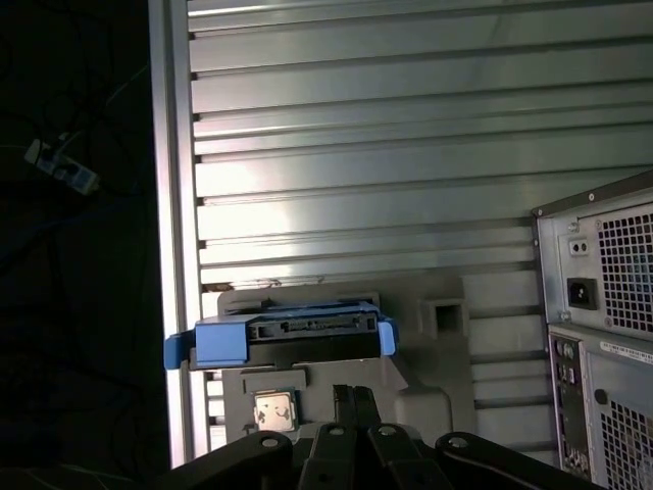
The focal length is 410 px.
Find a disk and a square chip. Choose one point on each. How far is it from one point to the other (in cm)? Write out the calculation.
Disk: pixel (286, 342), depth ≈ 20.8 cm
Square chip: pixel (274, 410), depth ≈ 33.9 cm
Difference across the image ≈ 9.1 cm
Depth difference = 33.9 - 20.8 = 13.1 cm
Distance = √(difference across the image² + depth difference²) = √(9.1² + 13.1²) = 16.0 cm
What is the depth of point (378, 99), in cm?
37.1
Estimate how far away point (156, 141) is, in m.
0.374
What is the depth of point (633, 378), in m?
0.249
